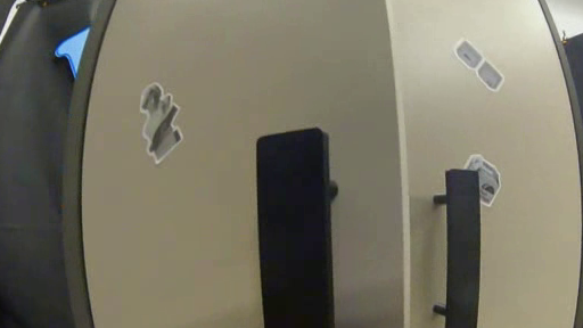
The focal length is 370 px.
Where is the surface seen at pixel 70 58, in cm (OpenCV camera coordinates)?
(-51.9, -31.0, 71.1)

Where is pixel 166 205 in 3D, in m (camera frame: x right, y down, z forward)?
(-0.064, 0.021, 0.177)

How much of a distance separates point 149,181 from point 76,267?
9.6 centimetres

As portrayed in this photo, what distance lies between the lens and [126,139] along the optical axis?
0.20 meters

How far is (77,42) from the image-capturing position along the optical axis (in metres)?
0.72

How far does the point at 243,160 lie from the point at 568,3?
158.1 centimetres

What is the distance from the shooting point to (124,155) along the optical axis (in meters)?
0.20

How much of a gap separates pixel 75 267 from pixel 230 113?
0.16 meters

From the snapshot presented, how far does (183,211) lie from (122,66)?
0.13 meters

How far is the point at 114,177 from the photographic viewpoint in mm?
201

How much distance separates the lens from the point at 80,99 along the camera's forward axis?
0.23m

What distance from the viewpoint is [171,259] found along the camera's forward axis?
0.562 ft

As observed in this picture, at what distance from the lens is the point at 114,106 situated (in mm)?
213

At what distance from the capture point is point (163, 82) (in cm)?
19.5

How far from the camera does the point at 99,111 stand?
8.67 inches

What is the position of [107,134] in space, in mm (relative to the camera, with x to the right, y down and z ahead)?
(-116, -26, 211)
